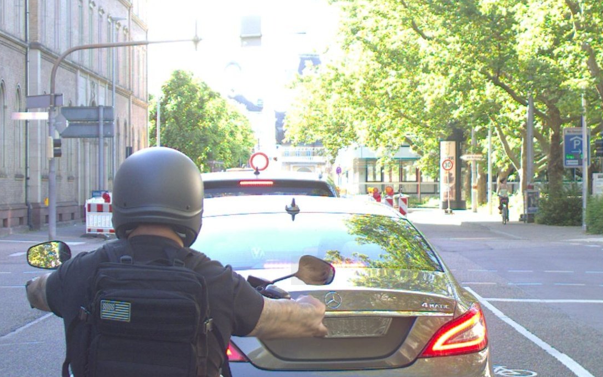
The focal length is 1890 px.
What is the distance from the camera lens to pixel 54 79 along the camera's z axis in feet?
200

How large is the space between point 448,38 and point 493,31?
22.1ft

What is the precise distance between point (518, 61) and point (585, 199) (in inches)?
235

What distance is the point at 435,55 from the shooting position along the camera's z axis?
75.7 meters

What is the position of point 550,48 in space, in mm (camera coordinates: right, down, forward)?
(7774, -4342, 58991)

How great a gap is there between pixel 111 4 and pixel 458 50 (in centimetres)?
1410

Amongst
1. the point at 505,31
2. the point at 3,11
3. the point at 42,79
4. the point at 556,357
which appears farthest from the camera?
the point at 505,31

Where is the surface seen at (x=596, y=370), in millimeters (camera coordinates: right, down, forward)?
(2418, 1479, 15425)

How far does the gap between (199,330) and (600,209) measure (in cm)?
5686

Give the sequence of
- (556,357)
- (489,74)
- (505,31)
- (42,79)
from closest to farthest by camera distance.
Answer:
(556,357) → (42,79) → (505,31) → (489,74)

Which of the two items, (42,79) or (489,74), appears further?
(489,74)

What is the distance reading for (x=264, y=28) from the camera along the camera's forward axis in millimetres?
52038

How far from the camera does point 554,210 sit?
7345 cm

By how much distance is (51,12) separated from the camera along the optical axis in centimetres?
6089

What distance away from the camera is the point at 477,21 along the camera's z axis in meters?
70.4

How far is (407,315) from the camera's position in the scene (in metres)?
8.86

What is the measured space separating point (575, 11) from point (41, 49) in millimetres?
16986

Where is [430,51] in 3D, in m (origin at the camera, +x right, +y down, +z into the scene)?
(5.15, -5.44, 75.56)

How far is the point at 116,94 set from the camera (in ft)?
255

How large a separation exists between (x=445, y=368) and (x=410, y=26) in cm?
6750

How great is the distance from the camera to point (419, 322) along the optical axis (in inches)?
345

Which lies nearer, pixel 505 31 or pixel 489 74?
pixel 505 31
